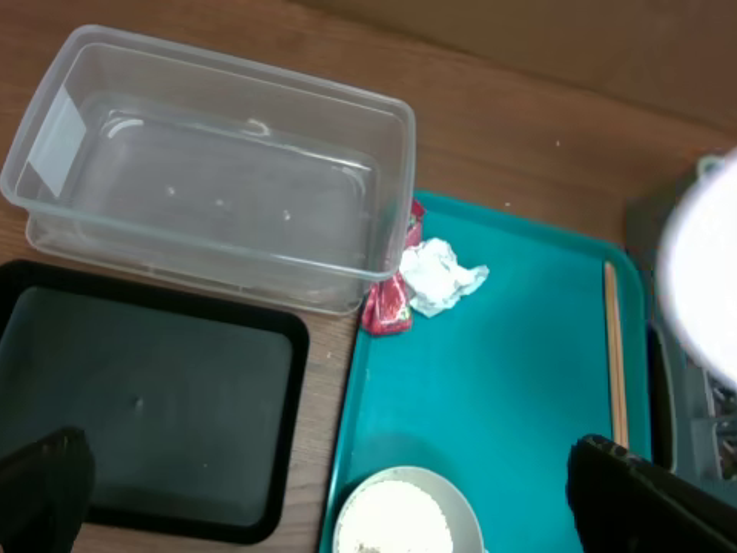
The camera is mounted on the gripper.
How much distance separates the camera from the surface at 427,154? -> 23.1 in.
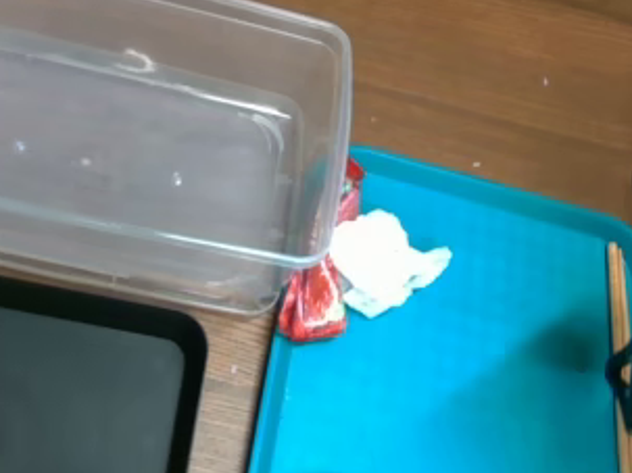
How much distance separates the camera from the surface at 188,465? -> 16.6 in.
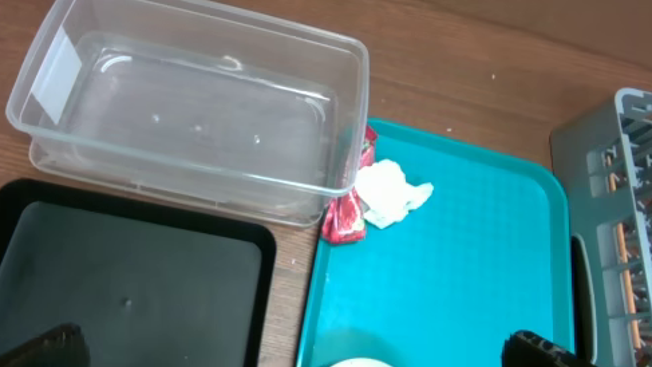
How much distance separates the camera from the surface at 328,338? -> 17.6 in.
